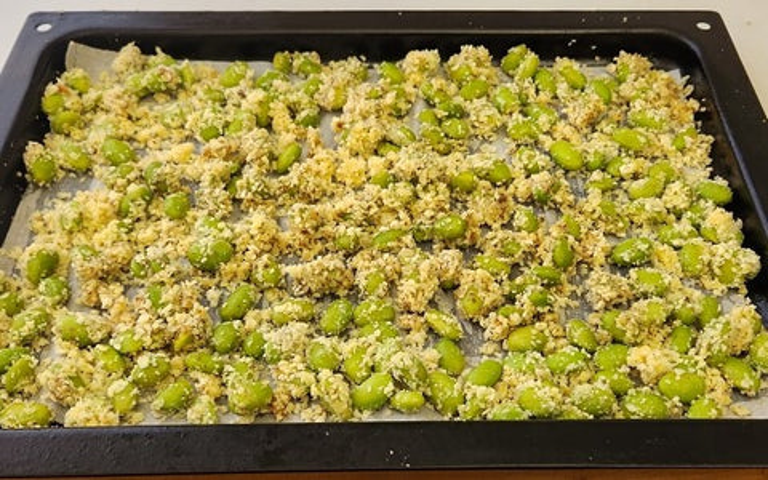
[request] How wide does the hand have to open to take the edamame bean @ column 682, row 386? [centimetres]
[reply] Looks like 1 cm.
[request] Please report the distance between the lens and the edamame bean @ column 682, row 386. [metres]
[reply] The depth is 0.54 m.
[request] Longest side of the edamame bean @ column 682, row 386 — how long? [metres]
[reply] close to 0.02 m
